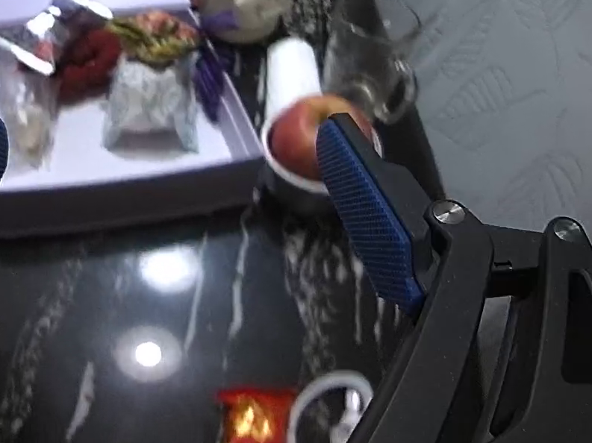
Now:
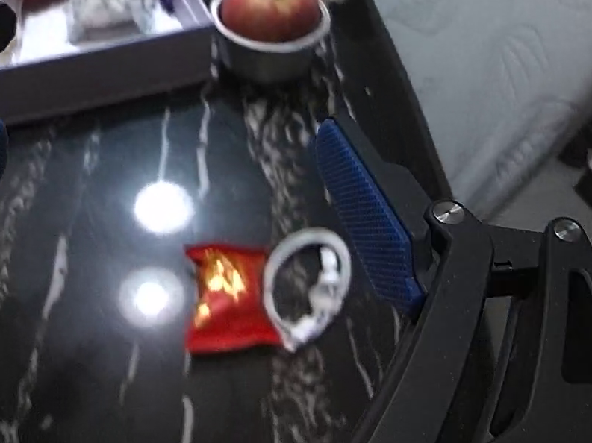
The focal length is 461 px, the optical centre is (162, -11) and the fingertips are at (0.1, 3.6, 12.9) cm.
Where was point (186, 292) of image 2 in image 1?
[212, 432]
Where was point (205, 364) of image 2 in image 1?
out of view
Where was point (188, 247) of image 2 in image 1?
[219, 390]
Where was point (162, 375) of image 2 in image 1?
out of view
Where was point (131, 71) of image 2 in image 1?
[170, 191]
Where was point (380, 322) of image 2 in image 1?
out of view
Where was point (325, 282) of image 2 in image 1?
[347, 423]
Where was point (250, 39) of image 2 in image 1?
[301, 177]
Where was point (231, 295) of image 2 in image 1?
[258, 440]
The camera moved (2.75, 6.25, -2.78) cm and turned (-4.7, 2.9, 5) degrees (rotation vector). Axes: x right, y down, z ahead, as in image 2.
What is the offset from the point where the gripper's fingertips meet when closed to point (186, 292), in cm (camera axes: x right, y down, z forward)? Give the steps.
Match in image 1: (212, 432)
Lens distortion: too large to triangulate
Depth by eye ~ 23.0 cm
Right of the camera ~ 1.4 cm
Down from the camera ~ 18.0 cm
Offset = (right, down, depth) - fingertips = (1.4, 18.0, 23.0) - (0.1, 3.6, 12.9) = (1.3, 14.4, 10.1) cm
Would the fingertips close on that exact spot? no
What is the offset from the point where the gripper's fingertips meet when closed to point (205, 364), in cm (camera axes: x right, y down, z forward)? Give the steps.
Match in image 1: out of view, so can't triangulate
Depth by eye ~ 19.0 cm
Right of the camera ~ 2.4 cm
Down from the camera ~ 20.6 cm
Offset = (right, down, depth) - fingertips = (2.4, 20.6, 19.0) - (0.1, 3.6, 12.9) = (2.3, 17.0, 6.1) cm
Would the fingertips close on that exact spot? no
